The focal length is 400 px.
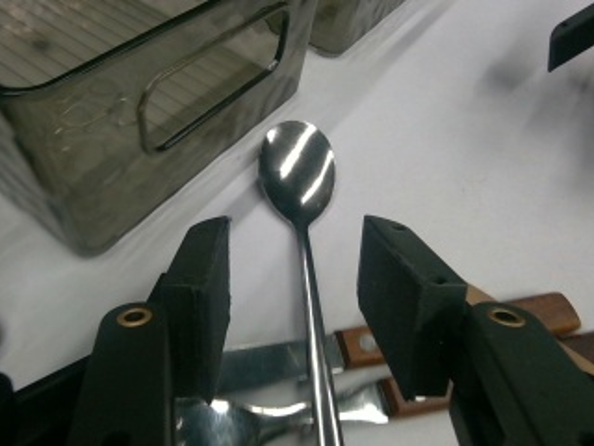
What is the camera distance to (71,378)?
59mm

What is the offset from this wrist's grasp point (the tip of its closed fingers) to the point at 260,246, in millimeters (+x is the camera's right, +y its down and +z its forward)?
(-14, 2, 53)

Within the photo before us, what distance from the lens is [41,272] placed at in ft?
0.464

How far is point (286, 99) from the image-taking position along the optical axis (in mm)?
221

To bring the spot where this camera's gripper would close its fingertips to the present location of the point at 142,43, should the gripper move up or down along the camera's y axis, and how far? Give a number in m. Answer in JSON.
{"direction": "up", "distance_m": 0.058}

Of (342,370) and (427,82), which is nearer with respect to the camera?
(342,370)

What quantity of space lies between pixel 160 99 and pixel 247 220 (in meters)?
0.086

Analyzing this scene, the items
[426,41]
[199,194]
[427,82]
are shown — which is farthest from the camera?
[426,41]

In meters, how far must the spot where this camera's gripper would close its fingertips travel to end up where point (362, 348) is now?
0.049

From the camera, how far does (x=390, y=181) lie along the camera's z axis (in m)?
0.203

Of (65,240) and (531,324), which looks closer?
(531,324)

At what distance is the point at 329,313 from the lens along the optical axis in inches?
6.14

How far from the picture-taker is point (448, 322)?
0.072 meters

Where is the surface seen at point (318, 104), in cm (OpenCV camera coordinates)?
(1.1, -6.6, 22.7)

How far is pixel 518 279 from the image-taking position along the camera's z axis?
0.601ft

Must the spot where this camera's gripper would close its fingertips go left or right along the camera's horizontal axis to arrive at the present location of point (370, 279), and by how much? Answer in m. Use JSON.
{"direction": "right", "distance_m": 0.017}

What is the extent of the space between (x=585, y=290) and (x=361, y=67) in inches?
6.63

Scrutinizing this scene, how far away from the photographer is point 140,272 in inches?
5.89

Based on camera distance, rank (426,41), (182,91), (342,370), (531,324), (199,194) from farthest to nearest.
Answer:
1. (426,41)
2. (182,91)
3. (199,194)
4. (342,370)
5. (531,324)

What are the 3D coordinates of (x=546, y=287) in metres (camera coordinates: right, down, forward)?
(0.107, 0.028, 0.184)

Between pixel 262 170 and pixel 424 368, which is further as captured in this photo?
pixel 262 170

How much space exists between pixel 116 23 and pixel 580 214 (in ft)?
0.918

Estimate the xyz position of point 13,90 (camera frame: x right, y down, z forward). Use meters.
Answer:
(-0.066, -0.031, 0.088)

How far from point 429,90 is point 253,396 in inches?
8.25

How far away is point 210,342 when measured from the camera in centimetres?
7.1

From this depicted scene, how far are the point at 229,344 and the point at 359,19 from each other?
213 mm

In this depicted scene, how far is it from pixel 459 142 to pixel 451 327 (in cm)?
18.1
